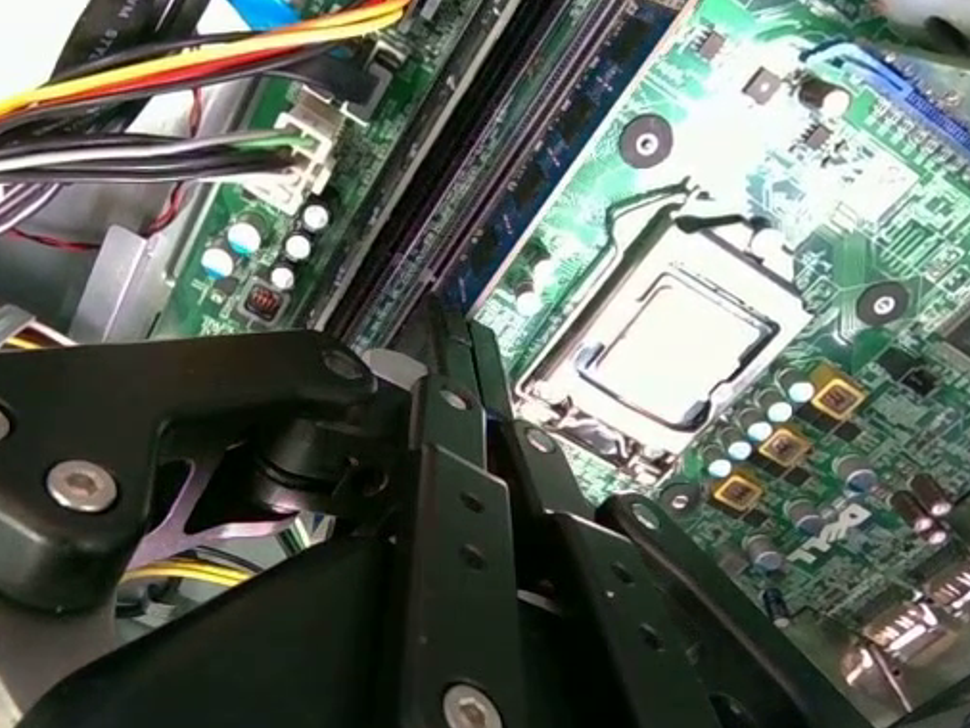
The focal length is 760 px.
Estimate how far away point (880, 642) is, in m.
0.241
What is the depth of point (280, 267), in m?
0.182
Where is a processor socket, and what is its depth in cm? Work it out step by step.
Position in the image: (689, 315)
Edges: (603, 454), (743, 220)
Span in pixels = √((743 − 603)² + (454 − 220)²) = 273 px
True span ≈ 7.1 cm
Depth = focal length × true span ÷ span in pixels = 760 × 7.1 ÷ 273 = 19.8 cm
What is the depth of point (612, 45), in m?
0.160
